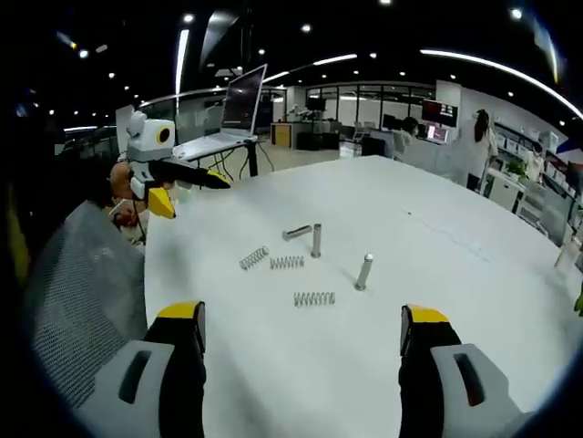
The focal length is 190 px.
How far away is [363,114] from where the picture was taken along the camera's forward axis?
4.947 m

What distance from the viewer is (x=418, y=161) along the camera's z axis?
102.9 centimetres

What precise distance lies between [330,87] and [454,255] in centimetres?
642.6

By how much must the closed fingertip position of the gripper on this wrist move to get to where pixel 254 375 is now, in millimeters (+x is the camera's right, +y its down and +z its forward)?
(-49, 91, 19)

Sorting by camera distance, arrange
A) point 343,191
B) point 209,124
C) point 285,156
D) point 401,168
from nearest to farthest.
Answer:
point 343,191, point 401,168, point 285,156, point 209,124

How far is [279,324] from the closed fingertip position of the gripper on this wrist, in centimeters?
9.9

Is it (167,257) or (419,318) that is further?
(167,257)

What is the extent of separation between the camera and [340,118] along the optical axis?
5.317m

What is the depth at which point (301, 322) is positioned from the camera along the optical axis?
0.672 ft

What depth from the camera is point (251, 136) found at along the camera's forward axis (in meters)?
0.527

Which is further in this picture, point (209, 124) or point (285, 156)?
point (209, 124)

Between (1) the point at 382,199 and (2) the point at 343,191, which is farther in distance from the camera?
(2) the point at 343,191

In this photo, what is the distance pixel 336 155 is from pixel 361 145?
0.771 meters

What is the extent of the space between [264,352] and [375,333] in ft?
0.416

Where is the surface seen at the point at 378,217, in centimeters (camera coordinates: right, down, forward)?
(17.9, -1.2, 41.4)

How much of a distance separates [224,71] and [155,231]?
19.721 ft

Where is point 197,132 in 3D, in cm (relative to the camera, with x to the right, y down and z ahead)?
(-297.7, -260.6, 458.1)

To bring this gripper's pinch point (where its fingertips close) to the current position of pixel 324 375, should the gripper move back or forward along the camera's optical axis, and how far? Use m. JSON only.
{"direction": "forward", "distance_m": 0.021}

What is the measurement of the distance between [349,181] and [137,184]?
0.590 meters

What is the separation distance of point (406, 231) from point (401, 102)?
595.7 cm

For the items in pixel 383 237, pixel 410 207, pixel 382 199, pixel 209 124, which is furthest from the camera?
pixel 209 124

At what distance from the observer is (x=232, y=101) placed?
61.4 cm

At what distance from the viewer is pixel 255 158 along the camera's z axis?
76.6 cm

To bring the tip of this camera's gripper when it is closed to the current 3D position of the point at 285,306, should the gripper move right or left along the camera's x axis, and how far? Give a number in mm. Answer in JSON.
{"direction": "left", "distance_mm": 22}

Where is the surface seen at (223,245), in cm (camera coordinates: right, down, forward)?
(-13.8, 4.0, 32.9)

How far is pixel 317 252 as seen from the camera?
0.990 ft

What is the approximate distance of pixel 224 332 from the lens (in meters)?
0.186
